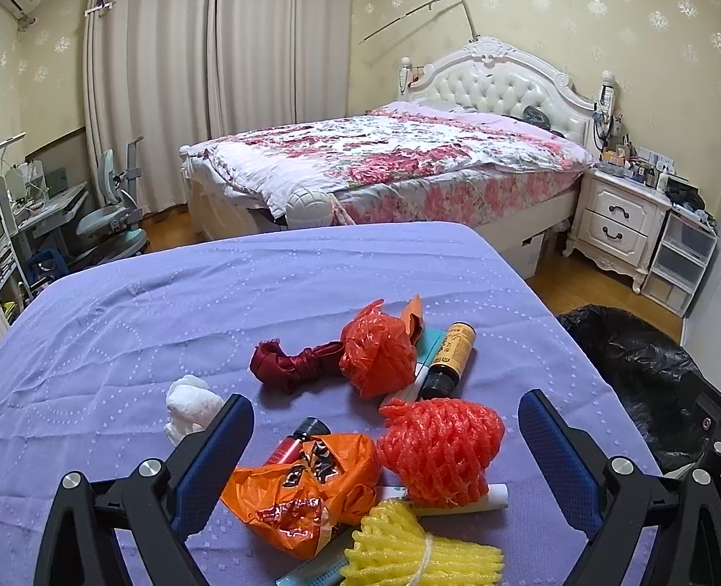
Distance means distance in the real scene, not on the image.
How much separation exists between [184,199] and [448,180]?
8.086ft

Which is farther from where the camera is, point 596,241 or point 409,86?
point 409,86

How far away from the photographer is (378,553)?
0.10m

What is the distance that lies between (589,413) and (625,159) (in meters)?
2.00

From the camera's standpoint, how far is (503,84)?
183.4 cm

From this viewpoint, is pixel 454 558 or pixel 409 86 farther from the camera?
pixel 409 86

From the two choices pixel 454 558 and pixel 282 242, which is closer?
pixel 454 558

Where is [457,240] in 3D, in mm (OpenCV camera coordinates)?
(126, -69, 413)

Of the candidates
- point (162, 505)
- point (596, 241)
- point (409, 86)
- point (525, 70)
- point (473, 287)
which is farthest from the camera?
point (409, 86)

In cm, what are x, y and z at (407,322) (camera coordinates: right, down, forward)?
(3.5, 2.2, 24.5)

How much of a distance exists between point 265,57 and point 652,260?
10.534ft

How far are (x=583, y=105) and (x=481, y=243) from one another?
1962 millimetres

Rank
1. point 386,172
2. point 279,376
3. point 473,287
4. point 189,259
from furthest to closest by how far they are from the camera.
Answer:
point 386,172 > point 189,259 > point 473,287 > point 279,376

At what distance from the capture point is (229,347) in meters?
0.26

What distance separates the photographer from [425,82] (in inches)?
93.97

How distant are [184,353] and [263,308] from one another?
88 millimetres

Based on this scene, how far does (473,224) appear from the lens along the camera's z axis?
996mm

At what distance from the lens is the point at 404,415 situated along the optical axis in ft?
0.45

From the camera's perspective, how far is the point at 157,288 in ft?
1.15

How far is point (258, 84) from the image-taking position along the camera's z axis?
7.738ft

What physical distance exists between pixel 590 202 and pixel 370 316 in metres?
1.79

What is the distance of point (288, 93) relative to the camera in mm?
2562

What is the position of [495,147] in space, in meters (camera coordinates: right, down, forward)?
(0.526, -0.584, 1.142)
